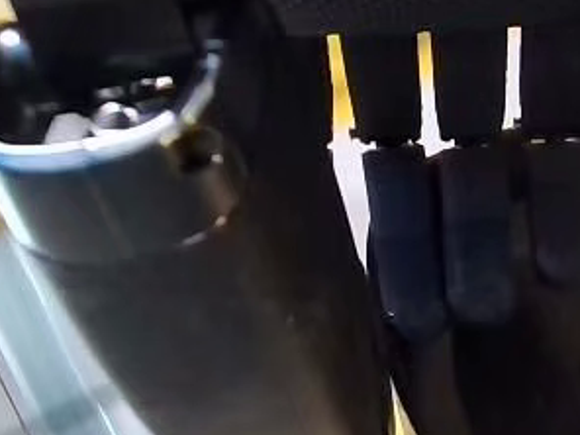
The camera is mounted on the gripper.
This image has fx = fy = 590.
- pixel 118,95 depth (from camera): 7 centimetres
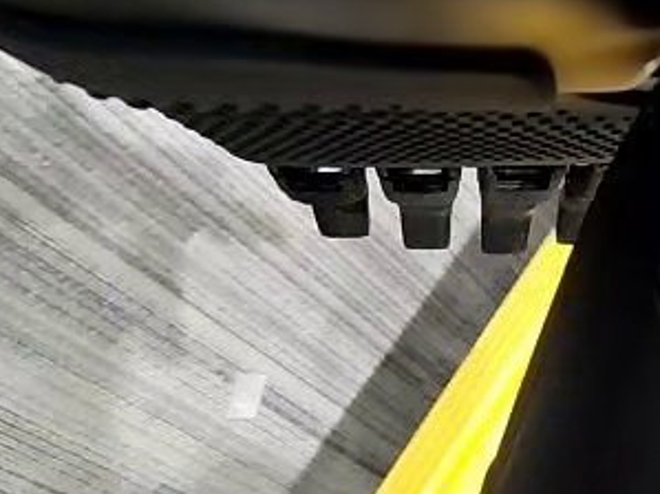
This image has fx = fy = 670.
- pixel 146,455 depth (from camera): 56 centimetres
